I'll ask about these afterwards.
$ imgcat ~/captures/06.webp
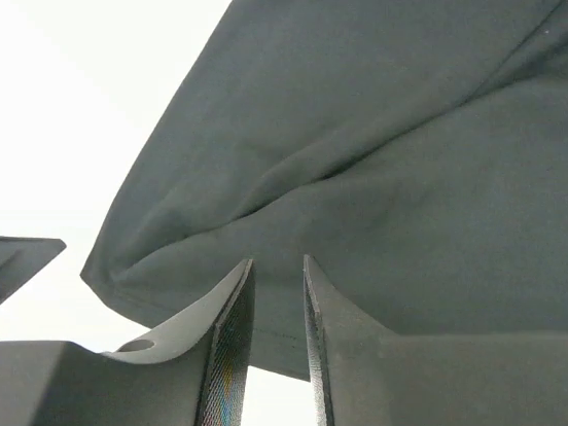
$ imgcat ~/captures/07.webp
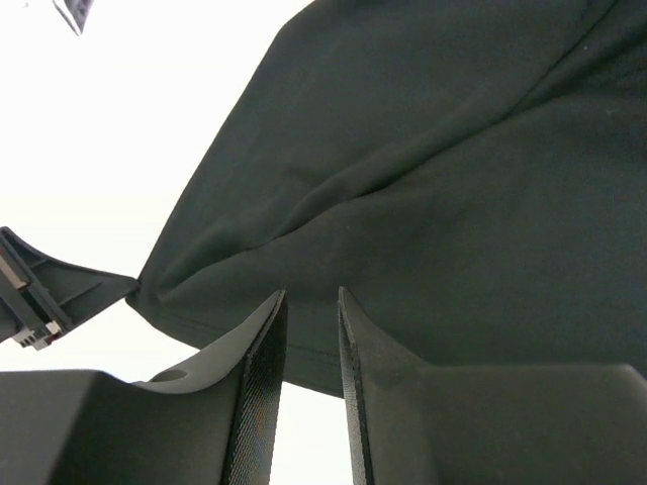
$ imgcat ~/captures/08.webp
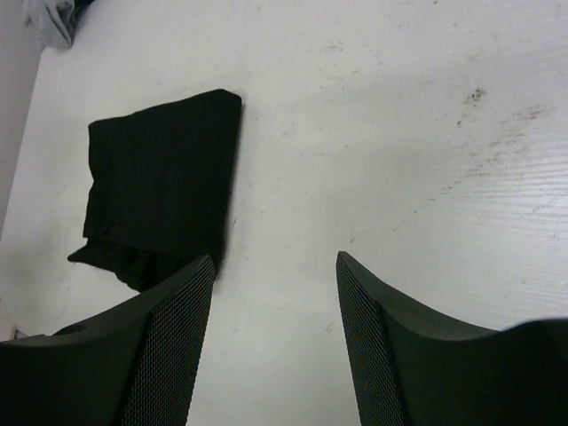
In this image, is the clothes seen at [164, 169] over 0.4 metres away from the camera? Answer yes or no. No
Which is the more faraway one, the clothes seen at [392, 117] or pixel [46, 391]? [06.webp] The clothes seen at [392, 117]
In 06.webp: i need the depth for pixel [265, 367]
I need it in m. Roughly 0.285 metres
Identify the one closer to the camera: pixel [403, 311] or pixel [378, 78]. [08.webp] Pixel [403, 311]
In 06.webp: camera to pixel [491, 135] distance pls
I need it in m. Roughly 0.216 metres
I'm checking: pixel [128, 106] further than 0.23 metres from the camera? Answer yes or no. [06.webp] Yes
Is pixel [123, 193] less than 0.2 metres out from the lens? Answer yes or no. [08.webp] No
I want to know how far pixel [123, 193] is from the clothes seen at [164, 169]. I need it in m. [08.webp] Roughly 0.068 metres
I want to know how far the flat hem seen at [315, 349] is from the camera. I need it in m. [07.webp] Roughly 0.280 metres
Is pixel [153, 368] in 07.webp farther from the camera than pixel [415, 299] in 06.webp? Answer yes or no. Yes
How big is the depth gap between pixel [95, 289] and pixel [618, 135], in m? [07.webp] Roughly 0.164 metres
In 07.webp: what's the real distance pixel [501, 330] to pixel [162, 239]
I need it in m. Roughly 0.312 metres
